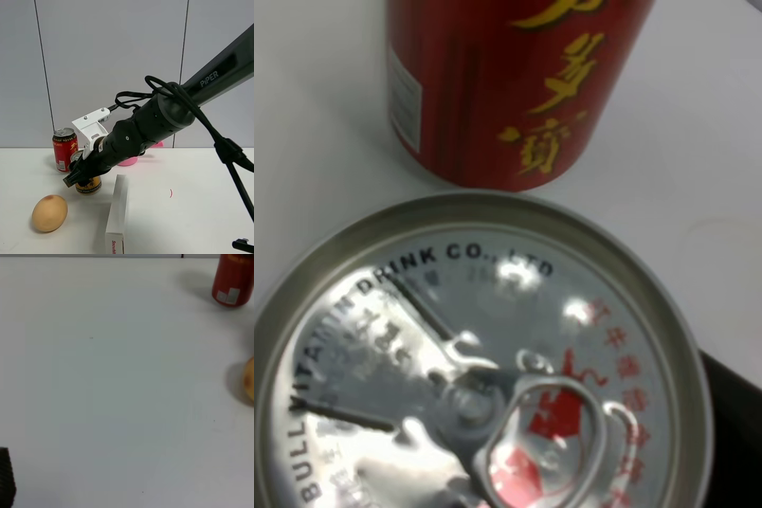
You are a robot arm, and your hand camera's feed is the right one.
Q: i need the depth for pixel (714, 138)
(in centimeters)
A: 22.0 centimeters
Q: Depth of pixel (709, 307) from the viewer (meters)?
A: 0.189 meters
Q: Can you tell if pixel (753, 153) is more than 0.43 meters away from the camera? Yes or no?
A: no
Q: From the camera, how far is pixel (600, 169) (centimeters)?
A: 20.6 centimeters
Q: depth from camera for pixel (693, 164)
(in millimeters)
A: 214 millimeters
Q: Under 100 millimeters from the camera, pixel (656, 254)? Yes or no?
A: no
